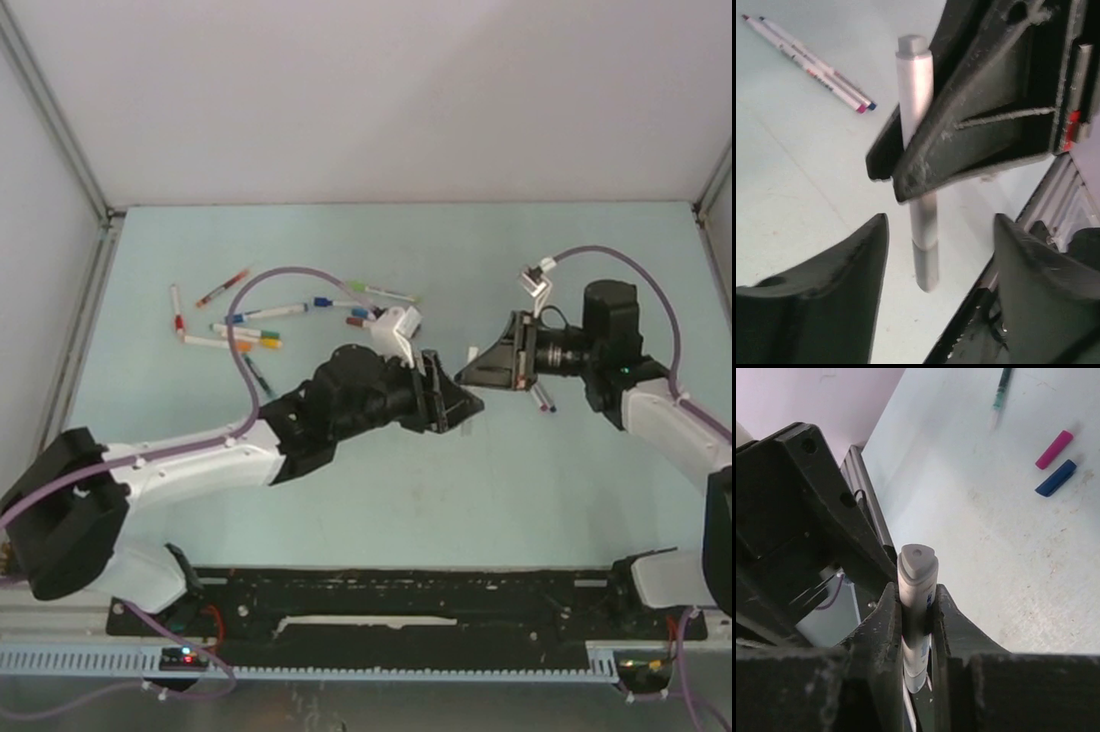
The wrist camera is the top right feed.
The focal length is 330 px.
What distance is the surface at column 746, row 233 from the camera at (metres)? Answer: From the viewpoint of this photo, the surface at column 746, row 233 is 0.265 m away.
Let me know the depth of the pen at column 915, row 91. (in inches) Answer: Seen from the camera, the pen at column 915, row 91 lies at a depth of 4.7 in.
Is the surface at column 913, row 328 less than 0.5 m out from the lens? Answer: yes
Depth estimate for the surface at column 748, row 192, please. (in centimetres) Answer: Relative to the camera, the surface at column 748, row 192 sits at a depth of 27.3 cm.
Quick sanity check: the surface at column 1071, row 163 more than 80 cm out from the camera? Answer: no
